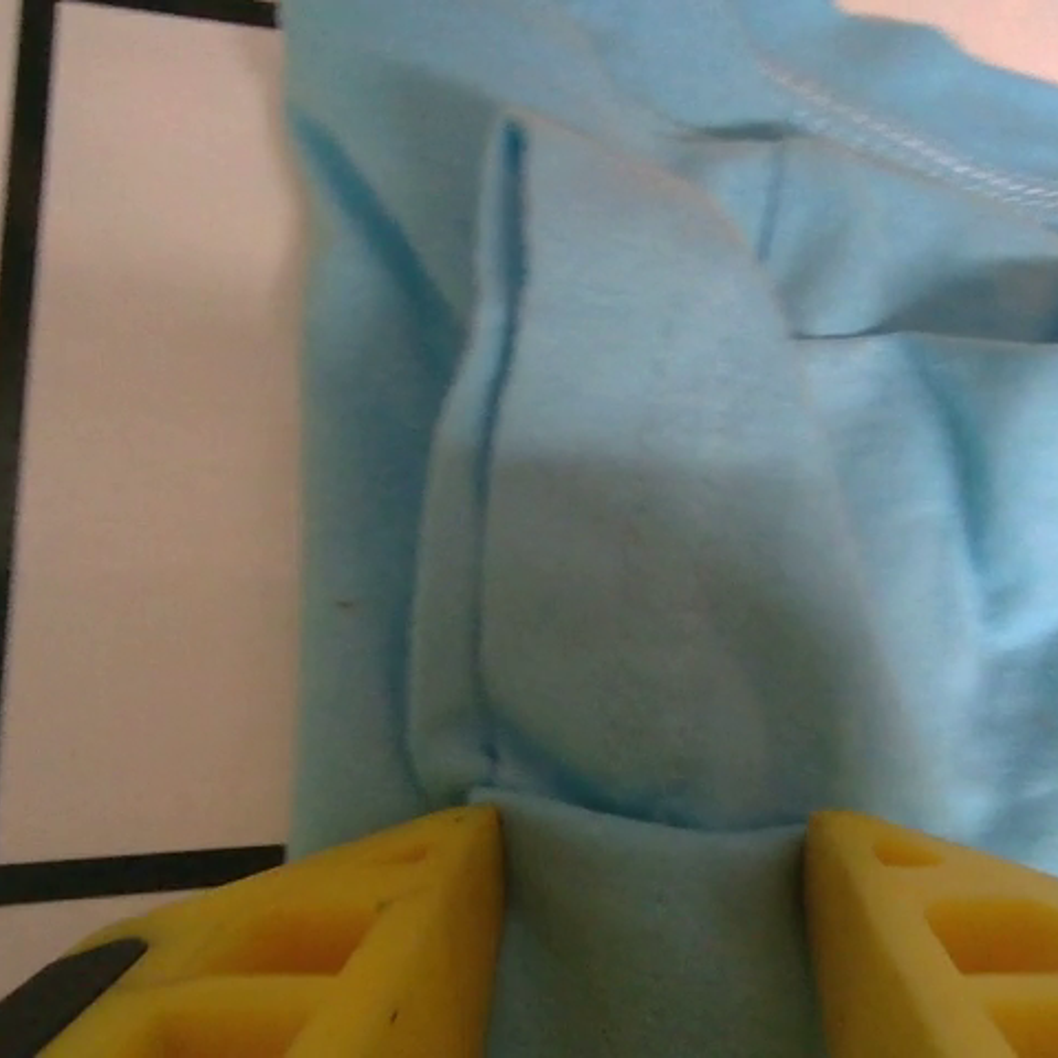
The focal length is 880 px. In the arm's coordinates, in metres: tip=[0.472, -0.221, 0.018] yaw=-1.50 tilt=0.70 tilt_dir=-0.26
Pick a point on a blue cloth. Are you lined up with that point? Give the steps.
Blue cloth: at (765, 483)
Going straight down, the gripper lands at: (643, 848)
Offset right in the picture ≈ 0.018 m
Offset up in the picture ≈ 0.044 m
Picture right, in the arm's axes = (cos(yaw), sin(yaw)) = (cos(-1.50), sin(-1.50)) = (0.071, -0.997)
Picture up, in the arm's axes = (-sin(yaw), cos(yaw)) = (0.997, 0.071)
Move = offset right × picture right + offset up × picture up = 0.018 × (0.071, -0.997) + 0.044 × (0.997, 0.071) = (0.045, -0.015) m
Goal = tip + move = (0.472, -0.221) + (0.045, -0.015) = (0.517, -0.236) m
Distance to move = √(0.045² + (-0.015)²) = 0.047 m
Lined up (within 0.02 m)? 0.047 ≥ 0.02, so no
